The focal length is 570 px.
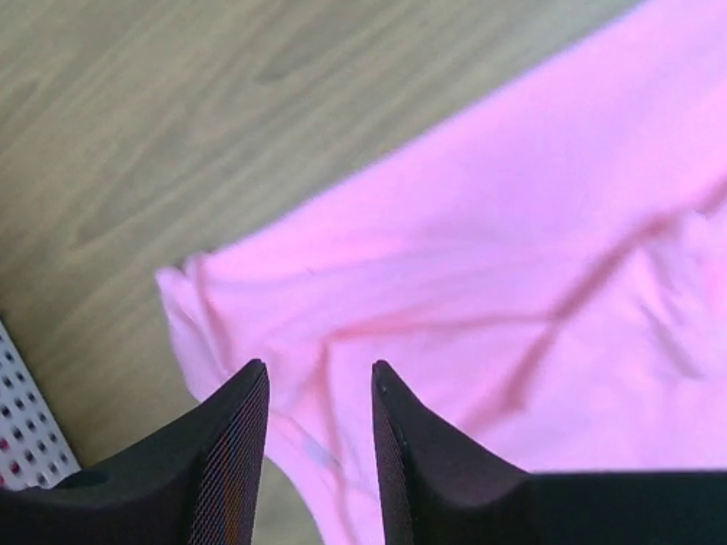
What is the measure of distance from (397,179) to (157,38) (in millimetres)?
129

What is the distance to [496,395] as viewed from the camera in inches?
10.23

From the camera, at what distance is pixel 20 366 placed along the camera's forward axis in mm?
266

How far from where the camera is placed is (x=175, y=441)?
0.291 feet

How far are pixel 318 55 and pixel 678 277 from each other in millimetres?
186

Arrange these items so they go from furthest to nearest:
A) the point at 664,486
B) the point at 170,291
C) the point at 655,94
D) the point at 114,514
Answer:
the point at 170,291 > the point at 655,94 > the point at 114,514 > the point at 664,486

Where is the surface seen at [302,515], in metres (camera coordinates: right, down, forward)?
(-0.030, 0.121, 0.272)

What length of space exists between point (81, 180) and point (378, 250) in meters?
0.148

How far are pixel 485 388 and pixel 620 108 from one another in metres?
0.135

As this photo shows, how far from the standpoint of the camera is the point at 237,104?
0.858ft

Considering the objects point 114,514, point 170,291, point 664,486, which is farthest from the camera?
point 170,291

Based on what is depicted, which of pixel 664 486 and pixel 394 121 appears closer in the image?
pixel 664 486

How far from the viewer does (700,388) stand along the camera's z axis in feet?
0.828

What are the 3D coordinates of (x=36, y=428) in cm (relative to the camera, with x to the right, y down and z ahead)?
(-15.2, 7.3, 25.1)

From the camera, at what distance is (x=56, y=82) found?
0.268m

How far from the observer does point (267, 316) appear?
0.875 feet

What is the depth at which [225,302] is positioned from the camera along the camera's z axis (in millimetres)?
268

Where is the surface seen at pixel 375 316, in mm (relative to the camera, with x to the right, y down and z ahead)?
(5, 21, 262)

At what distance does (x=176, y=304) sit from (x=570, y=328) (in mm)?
184

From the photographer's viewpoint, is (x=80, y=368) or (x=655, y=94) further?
(x=80, y=368)

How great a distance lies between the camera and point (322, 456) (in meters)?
0.269

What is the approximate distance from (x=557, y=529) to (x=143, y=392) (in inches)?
10.47

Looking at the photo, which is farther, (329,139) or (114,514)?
(329,139)
